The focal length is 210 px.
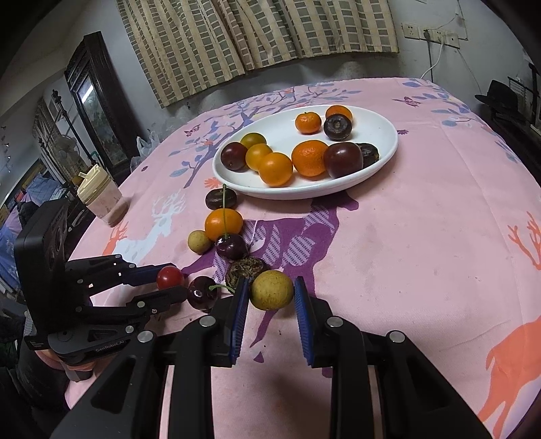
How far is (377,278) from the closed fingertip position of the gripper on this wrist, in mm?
78

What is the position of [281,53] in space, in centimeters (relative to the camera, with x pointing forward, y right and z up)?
(70.6, 4.4, 81.8)

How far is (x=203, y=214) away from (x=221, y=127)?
338mm

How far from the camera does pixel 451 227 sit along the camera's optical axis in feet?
0.441

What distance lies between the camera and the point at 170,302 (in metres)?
0.161

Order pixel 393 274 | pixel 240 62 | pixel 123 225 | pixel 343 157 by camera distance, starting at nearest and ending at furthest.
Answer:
1. pixel 393 274
2. pixel 343 157
3. pixel 123 225
4. pixel 240 62

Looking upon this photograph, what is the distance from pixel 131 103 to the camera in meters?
1.154

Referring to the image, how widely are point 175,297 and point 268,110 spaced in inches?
18.26

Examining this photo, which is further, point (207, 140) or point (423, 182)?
point (207, 140)

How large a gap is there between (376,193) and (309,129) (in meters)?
0.170

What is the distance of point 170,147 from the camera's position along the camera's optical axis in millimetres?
528

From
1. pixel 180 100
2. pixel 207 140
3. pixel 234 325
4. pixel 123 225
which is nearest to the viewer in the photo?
pixel 234 325

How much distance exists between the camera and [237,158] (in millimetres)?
263

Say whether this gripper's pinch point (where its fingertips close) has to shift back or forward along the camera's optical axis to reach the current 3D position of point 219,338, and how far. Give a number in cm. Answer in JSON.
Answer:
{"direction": "back", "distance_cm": 5.9}

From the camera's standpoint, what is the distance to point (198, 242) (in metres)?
0.203

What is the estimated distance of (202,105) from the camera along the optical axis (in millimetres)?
1124

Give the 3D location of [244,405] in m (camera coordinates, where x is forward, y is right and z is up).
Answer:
(0.103, -0.019, -0.119)

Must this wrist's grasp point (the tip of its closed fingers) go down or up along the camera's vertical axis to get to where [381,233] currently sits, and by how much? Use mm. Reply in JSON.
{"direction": "up", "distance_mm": 33}

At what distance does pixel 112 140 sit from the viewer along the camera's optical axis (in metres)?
1.223

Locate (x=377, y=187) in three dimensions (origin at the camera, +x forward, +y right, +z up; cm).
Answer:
(19.4, 11.0, 4.5)

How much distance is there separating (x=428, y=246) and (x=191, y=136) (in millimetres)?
607

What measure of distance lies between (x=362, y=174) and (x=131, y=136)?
1758 mm

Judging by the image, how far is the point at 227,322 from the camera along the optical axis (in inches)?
3.07

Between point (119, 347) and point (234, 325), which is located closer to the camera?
point (234, 325)

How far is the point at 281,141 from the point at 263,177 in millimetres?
131

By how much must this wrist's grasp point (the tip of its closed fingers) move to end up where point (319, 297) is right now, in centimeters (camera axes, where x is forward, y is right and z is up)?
(1.7, 3.4, -1.3)

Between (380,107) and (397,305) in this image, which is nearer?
(397,305)
